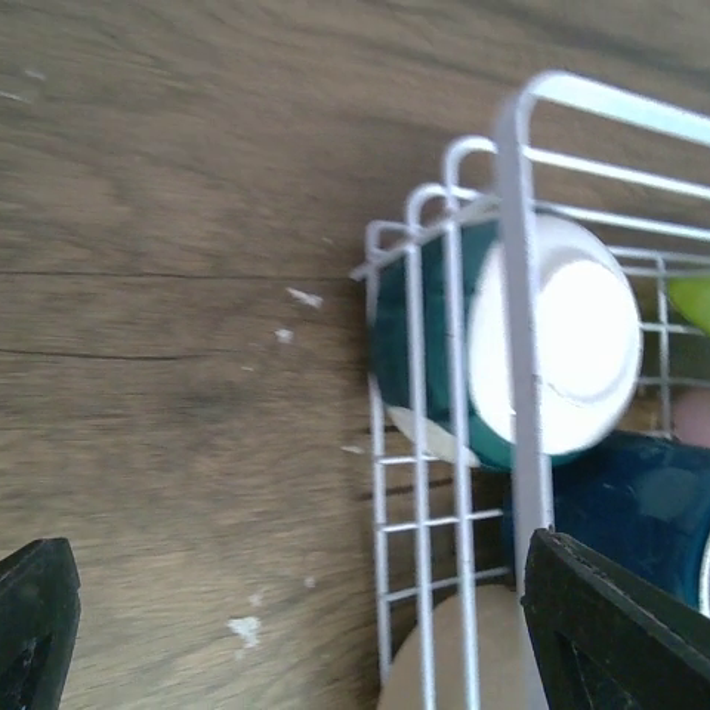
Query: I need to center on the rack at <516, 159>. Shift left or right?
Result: Right
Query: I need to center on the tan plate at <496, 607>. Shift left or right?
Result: Right
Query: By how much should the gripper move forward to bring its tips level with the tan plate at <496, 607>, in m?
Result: 0.115m
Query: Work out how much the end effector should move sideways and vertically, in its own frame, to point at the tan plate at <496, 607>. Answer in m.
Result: 0.088m to the right, 0.137m down
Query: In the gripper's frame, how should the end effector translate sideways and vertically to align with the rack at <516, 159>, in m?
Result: 0.060m to the right, 0.055m up
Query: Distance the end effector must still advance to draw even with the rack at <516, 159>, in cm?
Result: 9.5cm
